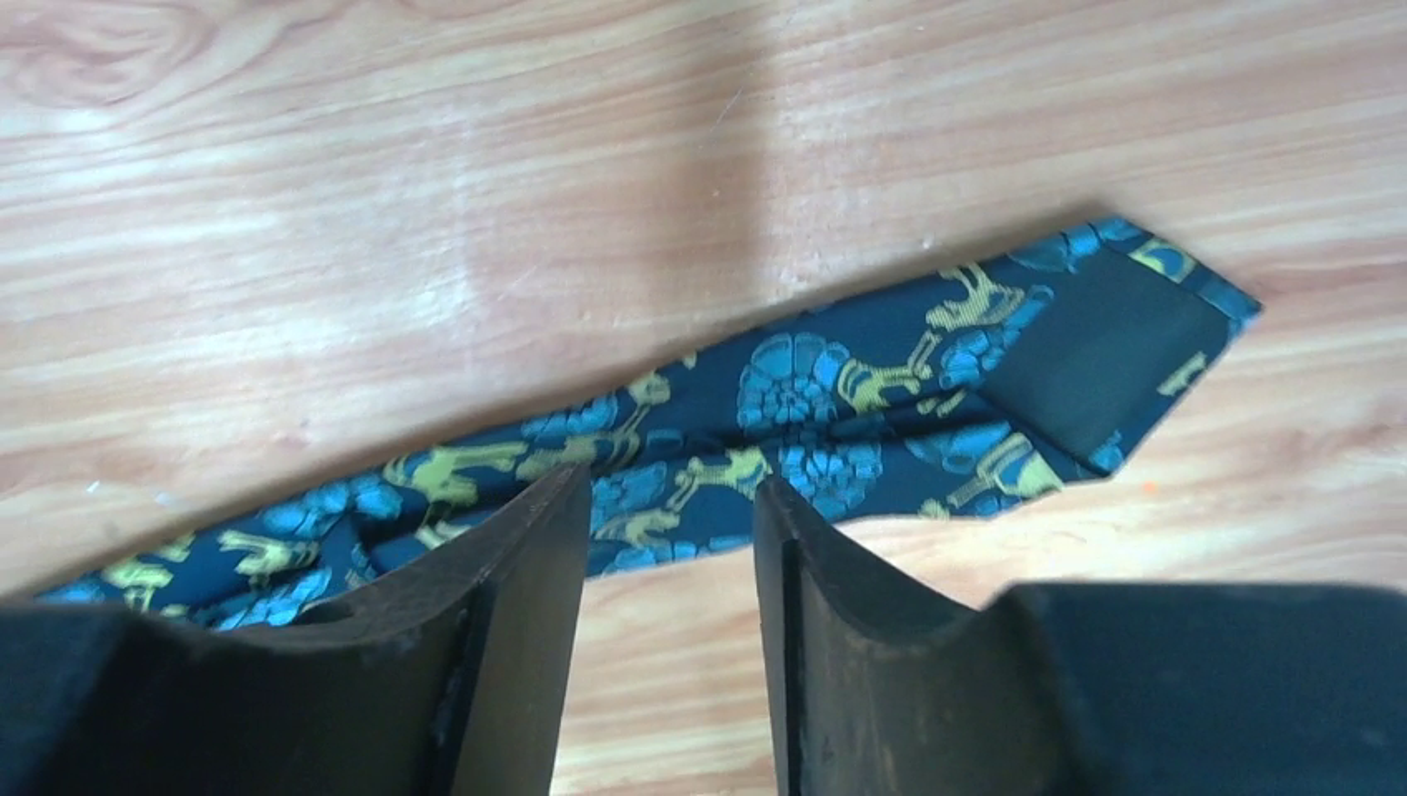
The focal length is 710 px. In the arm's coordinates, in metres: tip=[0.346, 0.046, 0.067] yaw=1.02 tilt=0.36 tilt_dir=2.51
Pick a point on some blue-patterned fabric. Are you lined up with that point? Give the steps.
Blue-patterned fabric: pixel (837, 402)
Where the gripper would land: (670, 380)
Gap right in the picture ≈ 0.045 m
Gap up in the picture ≈ -0.008 m
Picture right, in the arm's axes = (cos(yaw), sin(yaw)) = (cos(1.02), sin(1.02)) = (0.523, 0.852)
Picture up, in the arm's axes = (-sin(yaw), cos(yaw)) = (-0.852, 0.523)
Move = gap right * picture right + gap up * picture up = 0.045 * (0.523, 0.852) + (-0.008) * (-0.852, 0.523) = (0.030, 0.034) m
New position = tip + move = (0.346, 0.046) + (0.030, 0.034) = (0.376, 0.080) m
Distance to move = sqrt(0.030^2 + 0.034^2) = 0.045 m
Lined up (within 0.02 m)? 0.045 >= 0.02, so no
